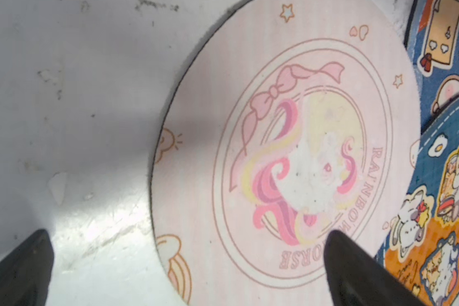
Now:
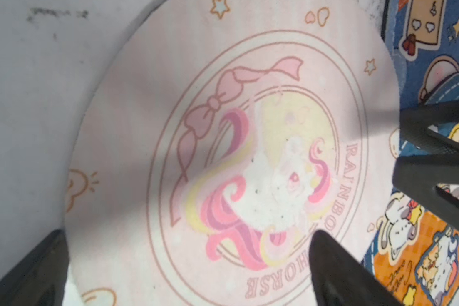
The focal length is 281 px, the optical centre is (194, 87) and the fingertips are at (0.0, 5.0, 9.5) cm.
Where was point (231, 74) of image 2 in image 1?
[289, 69]
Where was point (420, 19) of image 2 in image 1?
[436, 41]
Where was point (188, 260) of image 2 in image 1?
[238, 224]
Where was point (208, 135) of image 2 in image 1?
[266, 118]
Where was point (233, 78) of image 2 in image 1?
[290, 73]
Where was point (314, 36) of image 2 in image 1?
[355, 47]
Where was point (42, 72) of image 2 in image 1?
[143, 50]
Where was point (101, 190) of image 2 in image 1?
[182, 149]
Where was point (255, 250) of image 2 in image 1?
[291, 226]
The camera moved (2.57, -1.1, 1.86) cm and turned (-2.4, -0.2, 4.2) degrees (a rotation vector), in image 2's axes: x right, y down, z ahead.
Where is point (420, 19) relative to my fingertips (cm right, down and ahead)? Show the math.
Same point in image 1: (436, 41)
Lens distortion: small, but non-square pixels can throw off triangulation
Depth ≈ 16.4 cm
Right of the camera ≈ 13.3 cm
Down from the camera ≈ -3.7 cm
Offset = (right, down, depth) - fingertips = (13.3, -3.7, 16.4) - (0.0, 5.0, 9.5) = (13.3, -8.7, 6.9) cm
Between the fingers? no
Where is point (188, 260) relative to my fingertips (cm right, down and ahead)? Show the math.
Same point in image 1: (238, 224)
Lens distortion: small
Without the rotation = (238, 224) rotated by (2.4, 0.2, -4.2) degrees = (247, 206)
Parallax in x = 247 - 188 = 59 px
Pixels from centre = 247 - 194 = 53 px
Depth = (focal length × move right - pixels from centre × move ahead) / parallax = (281 × 2.57 - 53 × 1.86) / 59 = (722.17 - 98.58) / 59 = 623.59 / 59 = 10.6 cm
Right of the camera ≈ -0.2 cm
Down from the camera ≈ 6.1 cm
Offset = (right, down, depth) - fingertips = (-0.2, 6.1, 10.6) - (0.0, 5.0, 9.5) = (-0.2, 1.1, 1.1) cm
Between the fingers? maybe
